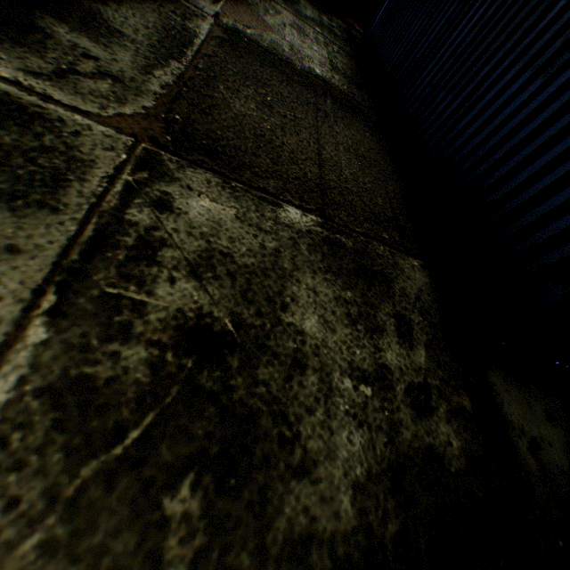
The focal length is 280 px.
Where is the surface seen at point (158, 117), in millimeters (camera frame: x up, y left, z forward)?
(1881, 1412, 3193)

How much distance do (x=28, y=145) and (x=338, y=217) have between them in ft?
10.4

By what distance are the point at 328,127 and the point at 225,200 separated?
3.37 m

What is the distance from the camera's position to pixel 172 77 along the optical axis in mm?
3756

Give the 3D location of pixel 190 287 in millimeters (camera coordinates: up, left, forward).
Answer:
(-18, 751, 2256)

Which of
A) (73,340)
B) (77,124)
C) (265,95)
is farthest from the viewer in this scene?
(265,95)

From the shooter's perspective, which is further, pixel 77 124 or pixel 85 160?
pixel 77 124

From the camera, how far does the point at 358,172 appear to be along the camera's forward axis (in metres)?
4.84

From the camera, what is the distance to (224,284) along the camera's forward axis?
242cm

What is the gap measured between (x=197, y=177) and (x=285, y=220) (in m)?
1.03

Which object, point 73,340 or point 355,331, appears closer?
point 73,340

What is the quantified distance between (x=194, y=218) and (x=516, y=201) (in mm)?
3783

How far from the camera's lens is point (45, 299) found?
1762 mm

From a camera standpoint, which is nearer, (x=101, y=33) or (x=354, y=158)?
(x=101, y=33)

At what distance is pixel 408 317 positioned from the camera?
3.34m

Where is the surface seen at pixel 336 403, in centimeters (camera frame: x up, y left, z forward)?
(-96, -41, 230)

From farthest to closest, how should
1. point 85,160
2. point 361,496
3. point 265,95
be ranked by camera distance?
point 265,95 → point 85,160 → point 361,496

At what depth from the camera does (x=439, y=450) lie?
253 cm

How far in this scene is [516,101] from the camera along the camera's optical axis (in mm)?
3918

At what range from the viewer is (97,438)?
5.02 ft

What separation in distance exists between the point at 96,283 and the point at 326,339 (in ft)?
6.11

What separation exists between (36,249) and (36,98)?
5.52 ft

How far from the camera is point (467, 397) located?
3066mm
